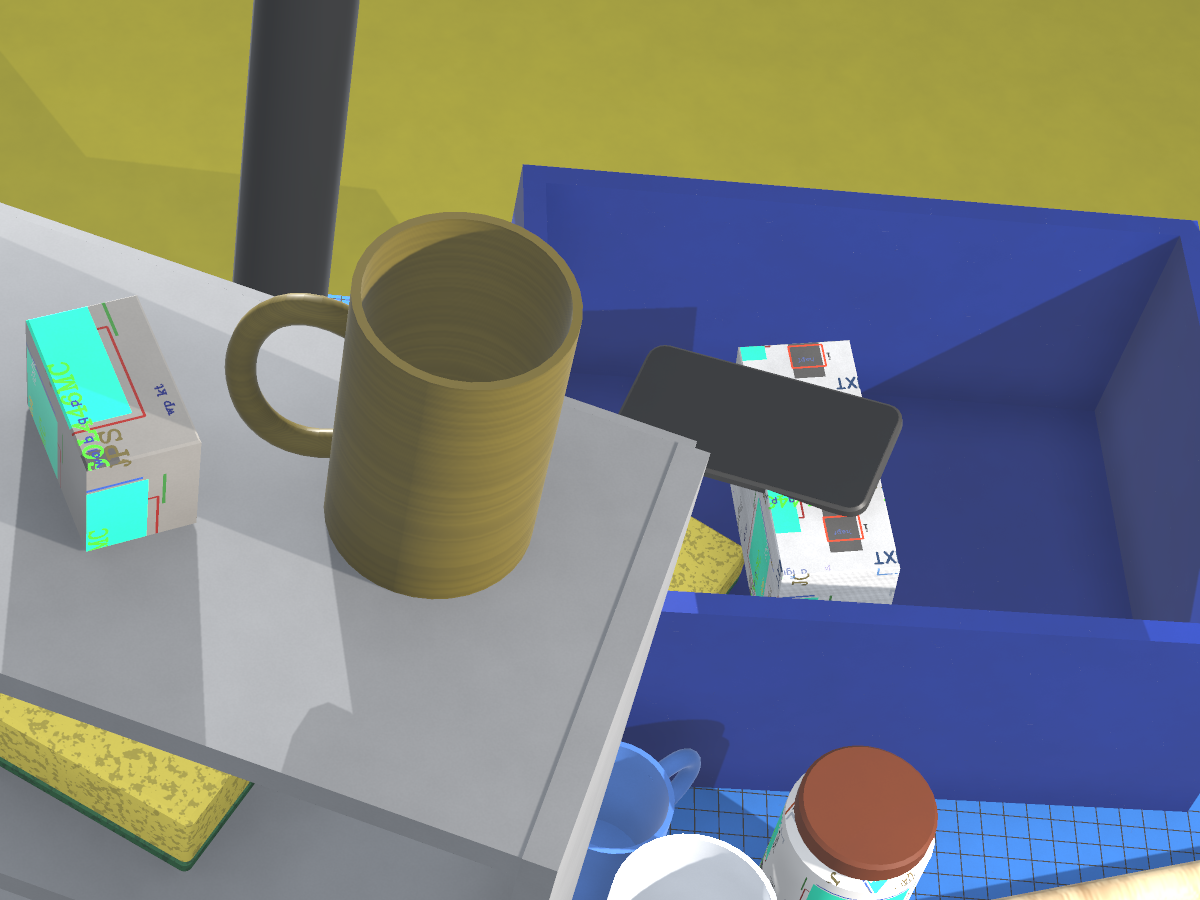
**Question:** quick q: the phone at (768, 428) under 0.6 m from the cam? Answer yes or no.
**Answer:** no

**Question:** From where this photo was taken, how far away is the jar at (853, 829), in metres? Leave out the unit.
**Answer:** 1.3

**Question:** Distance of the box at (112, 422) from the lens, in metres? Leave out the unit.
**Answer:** 0.8

